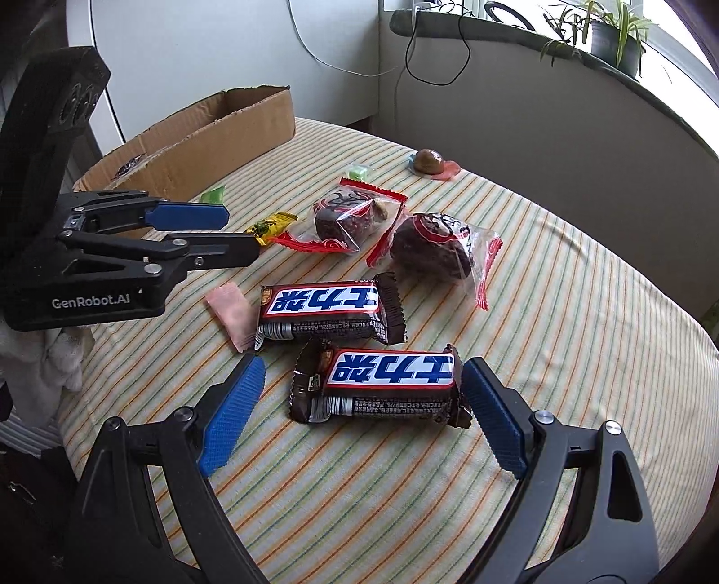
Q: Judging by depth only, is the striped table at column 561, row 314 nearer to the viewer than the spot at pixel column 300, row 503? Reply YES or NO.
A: NO
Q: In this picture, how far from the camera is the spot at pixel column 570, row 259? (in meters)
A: roughly 0.172 meters
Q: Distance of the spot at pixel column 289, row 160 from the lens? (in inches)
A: roughly 10.0 inches
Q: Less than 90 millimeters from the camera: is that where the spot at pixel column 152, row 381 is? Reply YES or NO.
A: NO
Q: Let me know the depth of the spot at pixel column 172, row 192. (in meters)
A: roughly 0.200 meters
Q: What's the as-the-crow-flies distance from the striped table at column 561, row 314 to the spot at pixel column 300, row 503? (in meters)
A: roughly 0.182 meters
